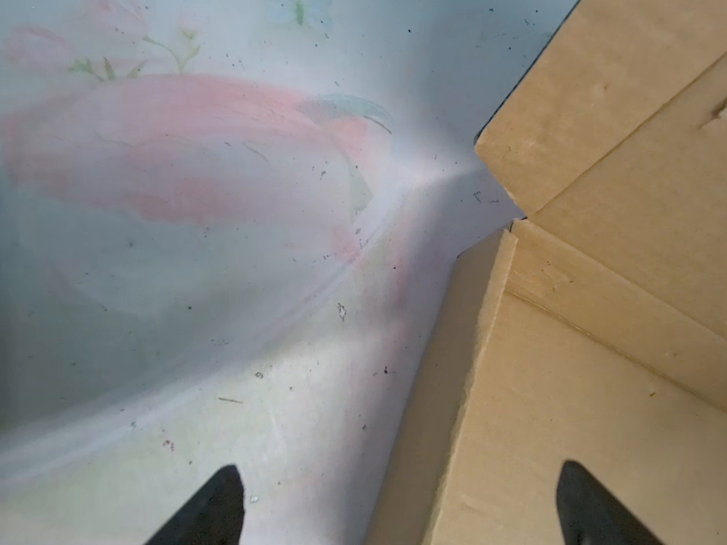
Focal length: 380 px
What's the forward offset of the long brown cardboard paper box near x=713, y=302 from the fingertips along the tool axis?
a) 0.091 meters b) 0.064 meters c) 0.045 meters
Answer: a
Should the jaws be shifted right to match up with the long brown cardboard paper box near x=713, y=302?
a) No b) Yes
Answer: b
